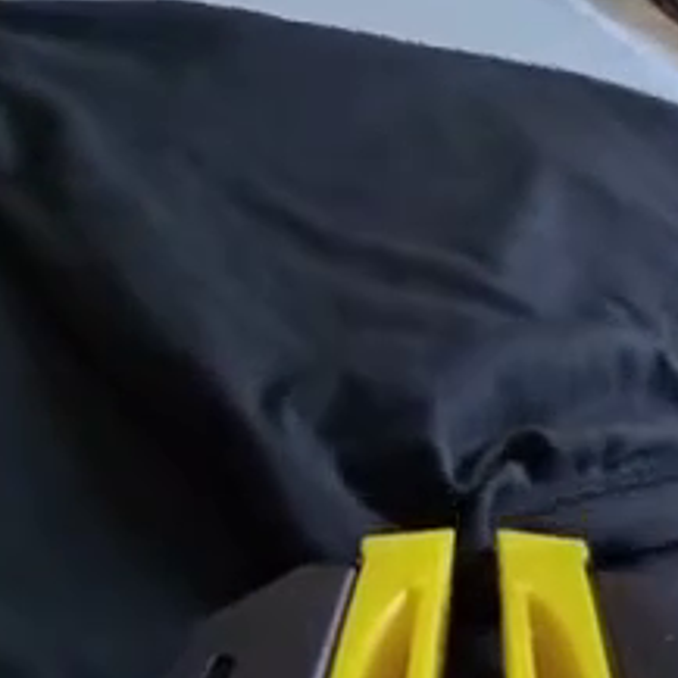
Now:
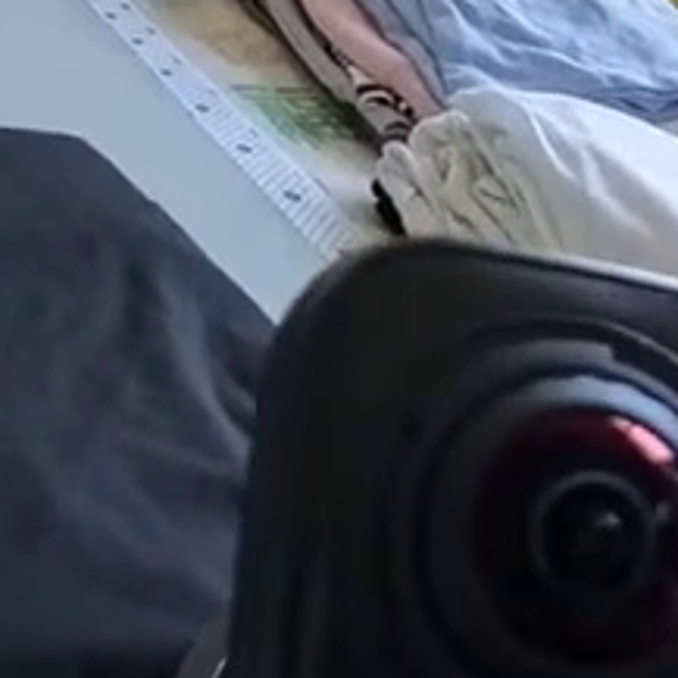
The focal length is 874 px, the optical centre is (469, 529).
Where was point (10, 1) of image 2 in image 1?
out of view
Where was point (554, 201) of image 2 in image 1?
out of view
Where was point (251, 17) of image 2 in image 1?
[671, 14]
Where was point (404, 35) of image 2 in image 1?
out of view
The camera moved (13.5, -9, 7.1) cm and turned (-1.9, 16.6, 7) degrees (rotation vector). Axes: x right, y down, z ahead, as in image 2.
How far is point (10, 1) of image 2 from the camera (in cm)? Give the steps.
In image 1: out of view, so can't triangulate
Estimated depth ≈ 64.8 cm
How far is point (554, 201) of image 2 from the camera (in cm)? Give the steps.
In image 1: out of view, so can't triangulate
Estimated depth ≈ 56.4 cm
